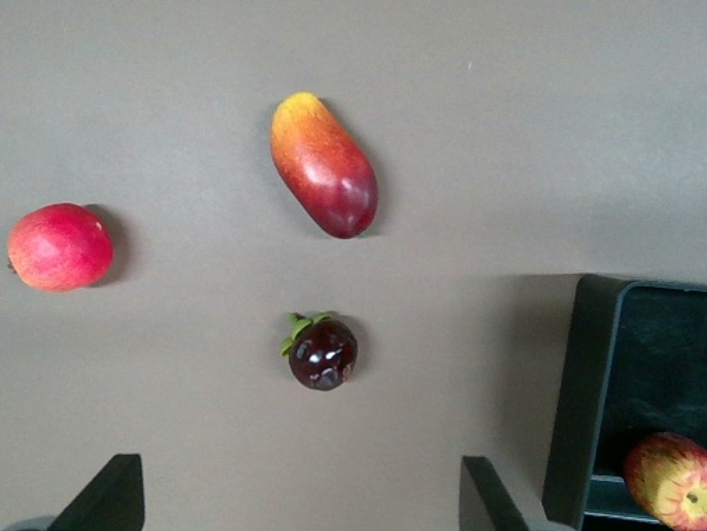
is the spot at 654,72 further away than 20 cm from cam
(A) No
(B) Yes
(B)
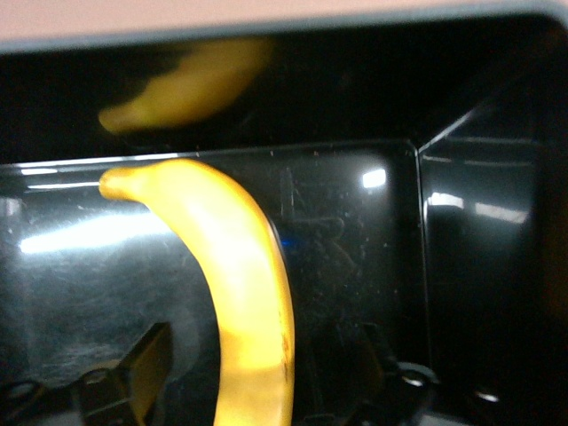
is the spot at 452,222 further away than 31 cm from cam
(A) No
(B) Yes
(A)
